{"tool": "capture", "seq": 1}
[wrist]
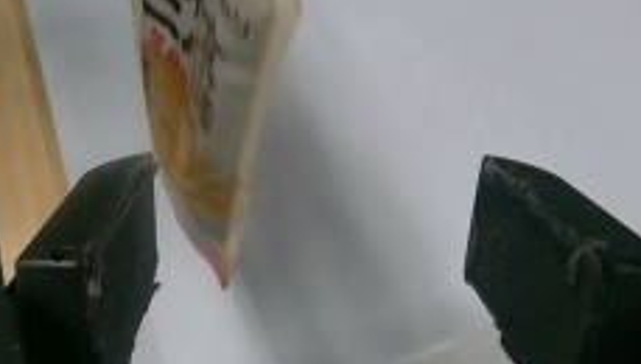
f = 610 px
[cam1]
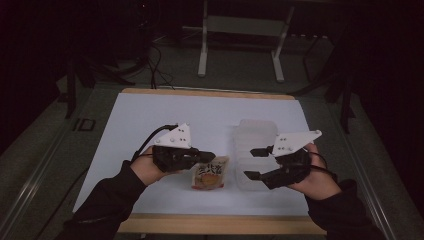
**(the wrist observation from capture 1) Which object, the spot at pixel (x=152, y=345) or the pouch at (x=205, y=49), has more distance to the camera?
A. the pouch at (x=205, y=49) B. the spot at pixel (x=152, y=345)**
B. the spot at pixel (x=152, y=345)

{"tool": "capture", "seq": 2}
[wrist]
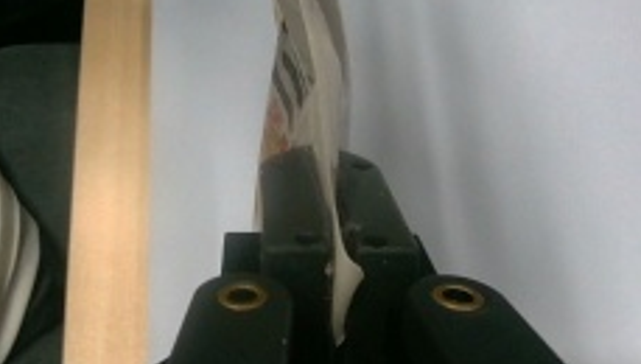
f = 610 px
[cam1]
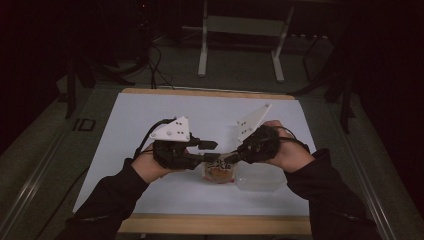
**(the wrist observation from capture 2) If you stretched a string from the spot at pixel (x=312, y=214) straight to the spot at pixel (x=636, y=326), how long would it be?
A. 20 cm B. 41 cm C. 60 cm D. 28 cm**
D. 28 cm

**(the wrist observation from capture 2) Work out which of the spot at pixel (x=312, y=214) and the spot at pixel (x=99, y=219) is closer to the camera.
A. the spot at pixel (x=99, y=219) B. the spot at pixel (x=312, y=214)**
B. the spot at pixel (x=312, y=214)

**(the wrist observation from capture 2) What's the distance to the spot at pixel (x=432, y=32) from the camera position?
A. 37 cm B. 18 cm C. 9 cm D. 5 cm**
A. 37 cm

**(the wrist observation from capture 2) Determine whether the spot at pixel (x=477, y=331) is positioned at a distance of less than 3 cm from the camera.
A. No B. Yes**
A. No

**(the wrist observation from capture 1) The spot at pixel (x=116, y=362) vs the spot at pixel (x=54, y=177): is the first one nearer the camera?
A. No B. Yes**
B. Yes

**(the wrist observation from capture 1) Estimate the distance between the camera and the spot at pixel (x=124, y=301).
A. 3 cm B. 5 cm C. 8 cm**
C. 8 cm

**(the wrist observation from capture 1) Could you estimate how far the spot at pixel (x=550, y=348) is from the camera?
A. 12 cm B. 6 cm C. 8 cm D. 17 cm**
C. 8 cm

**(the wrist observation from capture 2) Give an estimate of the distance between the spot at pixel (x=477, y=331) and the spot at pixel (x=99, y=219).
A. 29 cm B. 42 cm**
A. 29 cm

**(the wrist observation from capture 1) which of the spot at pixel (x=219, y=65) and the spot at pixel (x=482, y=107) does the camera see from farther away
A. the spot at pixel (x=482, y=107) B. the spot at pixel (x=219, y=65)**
A. the spot at pixel (x=482, y=107)

